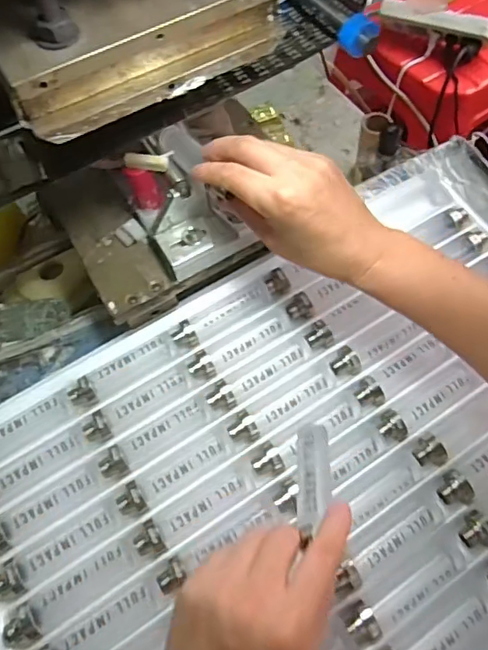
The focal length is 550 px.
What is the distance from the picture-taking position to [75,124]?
12.24 inches

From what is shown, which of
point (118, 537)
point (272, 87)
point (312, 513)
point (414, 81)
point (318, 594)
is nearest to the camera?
point (318, 594)

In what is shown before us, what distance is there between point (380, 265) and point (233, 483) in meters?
0.174

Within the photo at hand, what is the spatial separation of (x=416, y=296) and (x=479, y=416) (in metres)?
0.121

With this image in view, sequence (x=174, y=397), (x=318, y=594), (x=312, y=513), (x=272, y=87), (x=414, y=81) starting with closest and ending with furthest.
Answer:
(x=318, y=594)
(x=312, y=513)
(x=174, y=397)
(x=272, y=87)
(x=414, y=81)

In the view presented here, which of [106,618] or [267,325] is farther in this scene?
[267,325]

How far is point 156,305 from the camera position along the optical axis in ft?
1.379

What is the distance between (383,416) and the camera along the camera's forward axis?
40.0cm

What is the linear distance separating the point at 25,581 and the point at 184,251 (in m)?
0.235

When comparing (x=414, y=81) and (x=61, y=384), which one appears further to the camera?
(x=414, y=81)

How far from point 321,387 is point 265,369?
4.2 cm

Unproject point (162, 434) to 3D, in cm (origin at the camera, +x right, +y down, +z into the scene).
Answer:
(-5.6, 7.4, 39.2)

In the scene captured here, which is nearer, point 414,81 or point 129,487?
point 129,487

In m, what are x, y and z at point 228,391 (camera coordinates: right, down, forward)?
(-0.011, 0.046, 0.404)

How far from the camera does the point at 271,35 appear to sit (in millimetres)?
332

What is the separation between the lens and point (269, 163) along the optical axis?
0.325m

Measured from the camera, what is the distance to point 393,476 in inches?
14.97

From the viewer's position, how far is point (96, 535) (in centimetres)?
36.9

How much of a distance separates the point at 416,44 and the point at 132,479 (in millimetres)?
860

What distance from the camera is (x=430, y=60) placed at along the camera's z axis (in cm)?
88.8

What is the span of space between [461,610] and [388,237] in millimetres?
227

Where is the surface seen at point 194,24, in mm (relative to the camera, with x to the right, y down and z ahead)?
(-29, -174, 299)

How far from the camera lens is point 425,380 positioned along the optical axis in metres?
0.402
